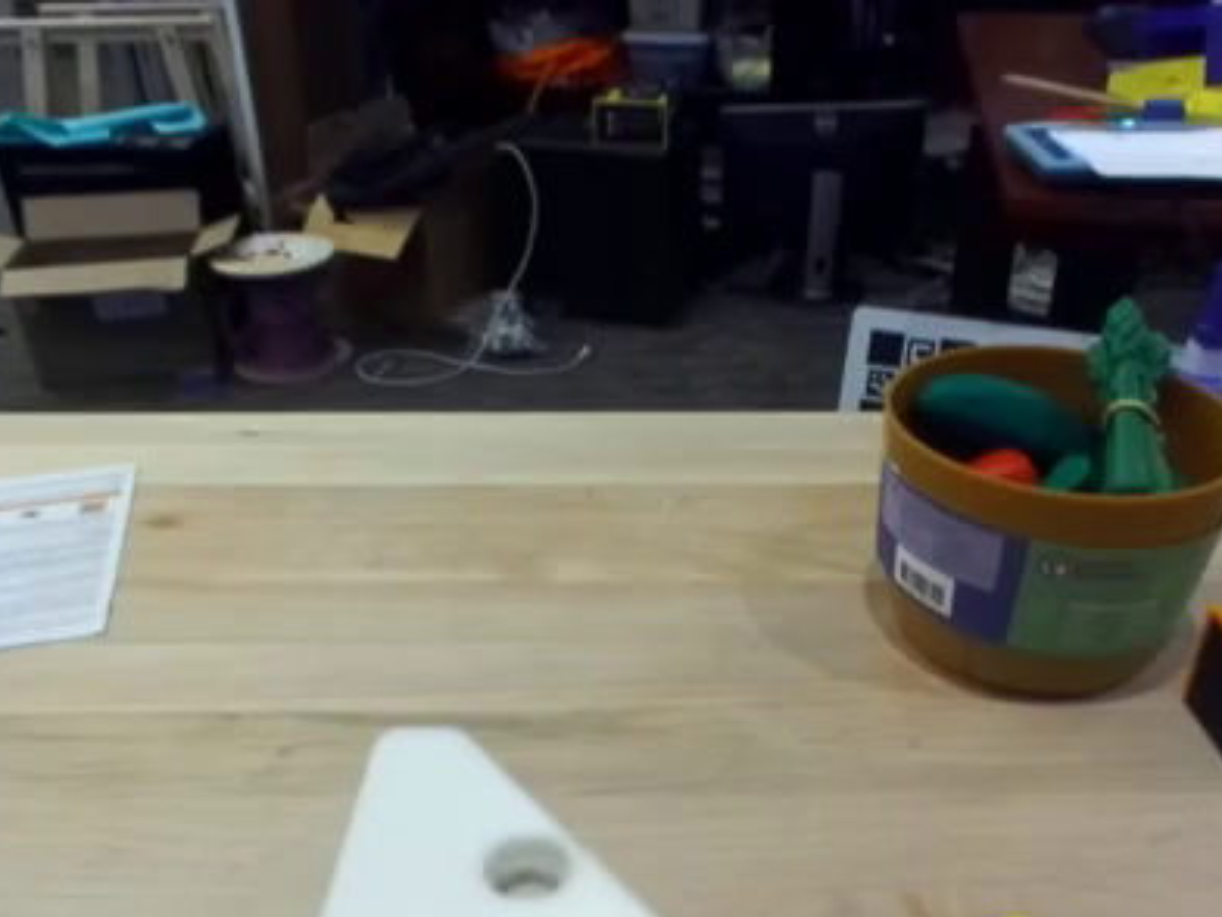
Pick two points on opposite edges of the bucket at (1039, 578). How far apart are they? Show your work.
True size ≈ 12.1 cm
Edge pixels: (881, 505), (1216, 539)
Apparent size = √((1216 - 881)² + (539 - 505)²) = 337 px
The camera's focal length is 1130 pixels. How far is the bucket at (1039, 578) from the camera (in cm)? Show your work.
Depth = focal length · true size / apparent size = 1130 · 12.1 / 337 = 40.6 cm
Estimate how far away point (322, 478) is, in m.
0.60
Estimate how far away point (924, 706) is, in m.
0.45
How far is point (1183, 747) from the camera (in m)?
0.43
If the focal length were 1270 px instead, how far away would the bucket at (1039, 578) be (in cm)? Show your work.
Depth = focal length · true size / apparent size = 1270 · 12.1 / 337 = 45.6 cm
